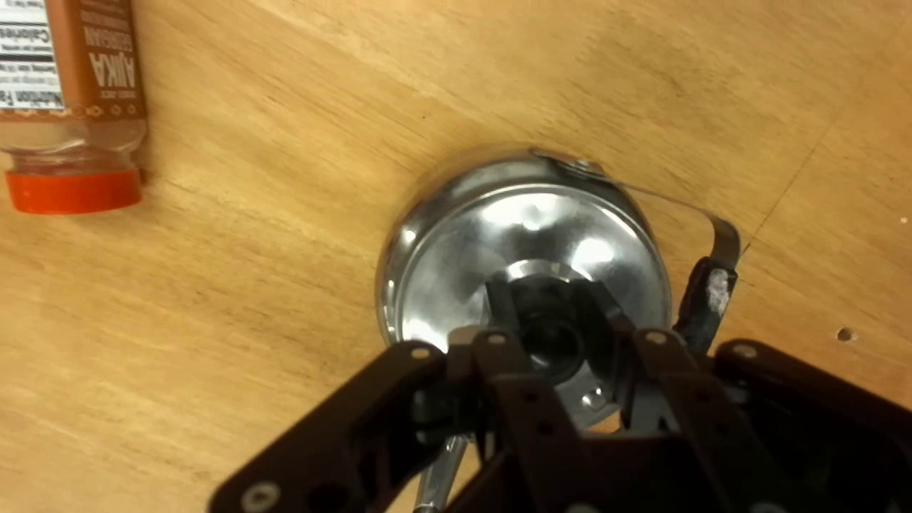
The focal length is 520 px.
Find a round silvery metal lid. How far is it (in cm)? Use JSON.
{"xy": [521, 219], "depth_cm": 16.8}
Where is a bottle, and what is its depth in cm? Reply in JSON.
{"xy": [71, 90], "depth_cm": 18.2}
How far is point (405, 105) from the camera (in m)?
0.23
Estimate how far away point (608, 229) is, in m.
0.17
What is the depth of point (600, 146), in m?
0.24
